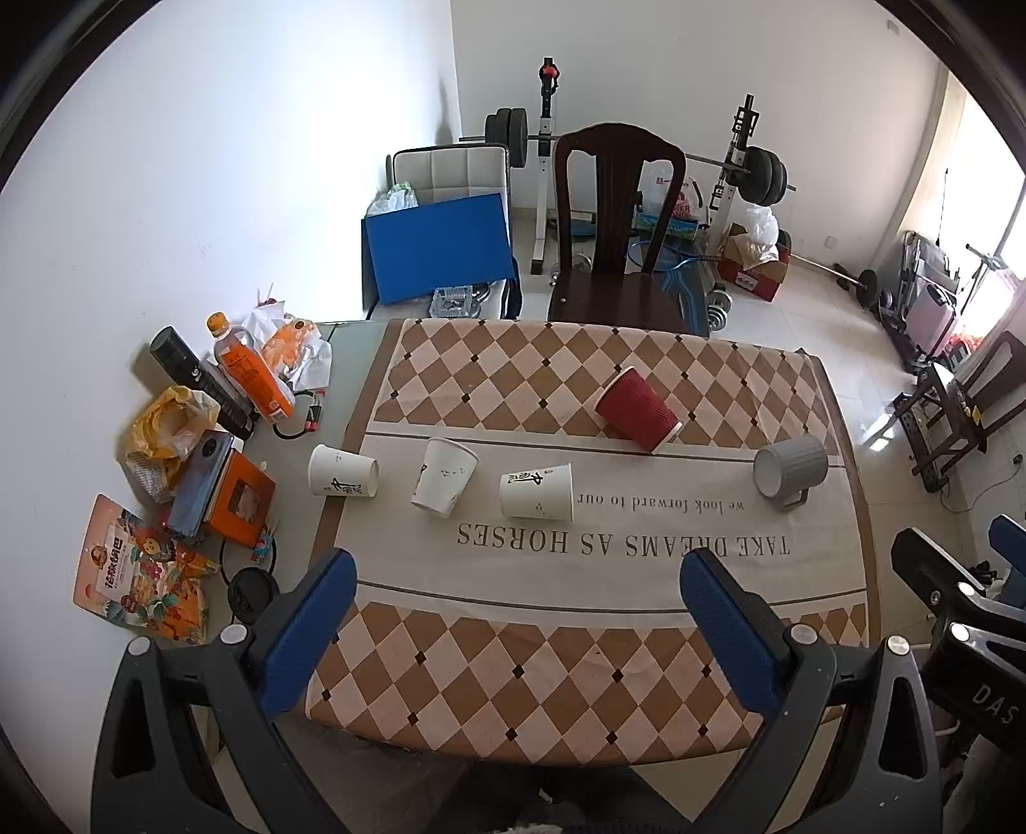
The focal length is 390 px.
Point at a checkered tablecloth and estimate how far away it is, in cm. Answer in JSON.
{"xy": [578, 642], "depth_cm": 43.1}
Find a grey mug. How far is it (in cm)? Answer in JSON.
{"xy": [790, 470], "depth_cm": 45.6}
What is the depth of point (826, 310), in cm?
185.7
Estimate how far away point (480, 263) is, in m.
1.16
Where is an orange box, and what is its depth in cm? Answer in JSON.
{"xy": [222, 491], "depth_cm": 42.0}
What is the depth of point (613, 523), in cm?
50.9
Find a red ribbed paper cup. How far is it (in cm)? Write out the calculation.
Position in the image: (635, 411)
Edges: (609, 383), (660, 443)
Apparent size = √((660 − 609)² + (443 − 383)²) = 79 px
Real size ≈ 10.8 cm
Depth = focal length × real size ÷ apparent size = 390 × 10.8 ÷ 79 = 53.3 cm
